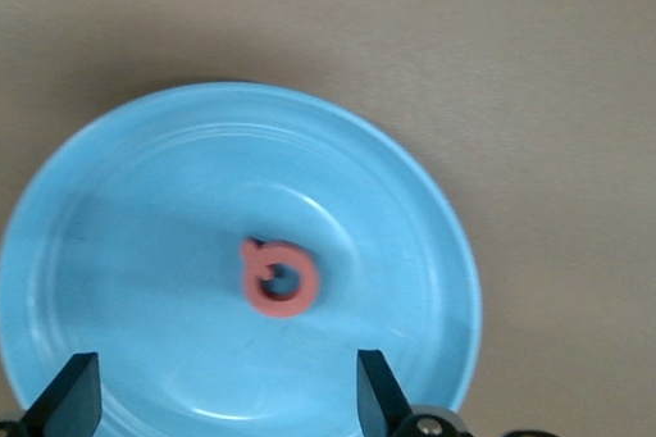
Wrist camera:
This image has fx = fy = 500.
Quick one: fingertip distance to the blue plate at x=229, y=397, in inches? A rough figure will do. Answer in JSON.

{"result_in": 3}

